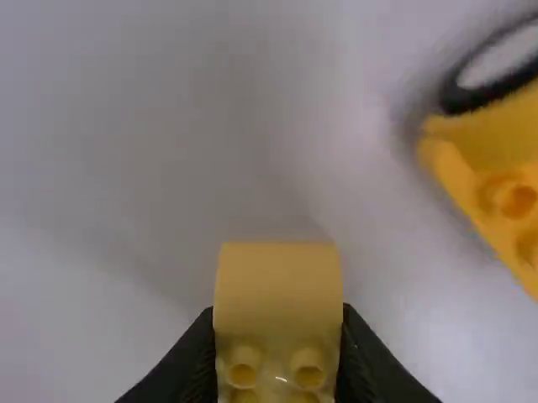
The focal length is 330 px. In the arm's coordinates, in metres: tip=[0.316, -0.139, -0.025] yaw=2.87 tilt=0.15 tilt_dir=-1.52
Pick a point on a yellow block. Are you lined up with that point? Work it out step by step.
Yellow block: pixel (278, 290)
Going straight down, the gripper lands at: (277, 323)
Error right in the image ~ 0.001 m
Error up in the image ~ 0.018 m
Image right, in the arm's axes = (cos(yaw), sin(yaw)) = (cos(2.87), sin(2.87)) = (-0.963, 0.268)
Image up, in the arm's axes = (-sin(yaw), cos(yaw)) = (-0.268, -0.963)
Move = error right * image right + error up * image up = 0.001 * (-0.963, 0.268) + 0.018 * (-0.268, -0.963) = (-0.006, -0.017) m
Target = tip + move = (0.316, -0.139) + (-0.006, -0.017) = (0.310, -0.156) m
Distance to move = sqrt((-0.006)**2 + (-0.017)**2) = 0.018 m
Lined up (within 0.02 m)? 0.018 < 0.02, so yes
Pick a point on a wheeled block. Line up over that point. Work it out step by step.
Wheeled block: pixel (497, 180)
Going straight down, the gripper lands at: (277, 323)
Error right in the image ~ 0.045 m
Error up in the image ~ 0.046 m
Image right, in the arm's axes = (cos(yaw), sin(yaw)) = (cos(2.87), sin(2.87)) = (-0.963, 0.268)
Image up, in the arm's axes = (-sin(yaw), cos(yaw)) = (-0.268, -0.963)
Move = error right * image right + error up * image up = 0.045 * (-0.963, 0.268) + 0.046 * (-0.268, -0.963) = (-0.056, -0.032) m
Target = tip + move = (0.316, -0.139) + (-0.056, -0.032) = (0.260, -0.171) m
Distance to move = sqrt((-0.056)**2 + (-0.032)**2) = 0.064 m
Lined up already (within 0.02 m)? 0.064 >= 0.02, so no
